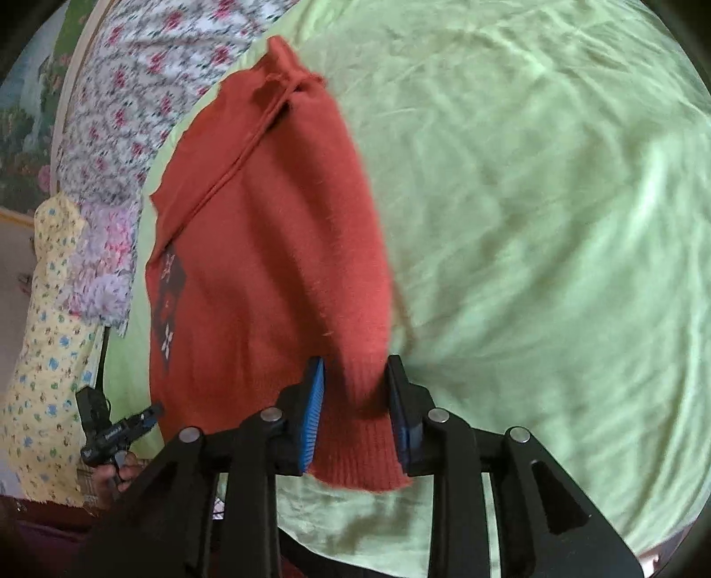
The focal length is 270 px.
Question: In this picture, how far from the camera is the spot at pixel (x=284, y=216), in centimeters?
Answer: 16.7 centimeters

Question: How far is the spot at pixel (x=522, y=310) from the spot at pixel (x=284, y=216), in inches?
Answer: 5.7 inches

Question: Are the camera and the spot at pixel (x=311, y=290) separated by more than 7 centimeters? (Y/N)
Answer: Y

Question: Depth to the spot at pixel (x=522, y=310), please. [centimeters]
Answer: 8.3 centimeters

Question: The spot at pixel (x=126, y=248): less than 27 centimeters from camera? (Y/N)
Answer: N

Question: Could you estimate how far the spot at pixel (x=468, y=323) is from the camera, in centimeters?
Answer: 9.5 centimeters

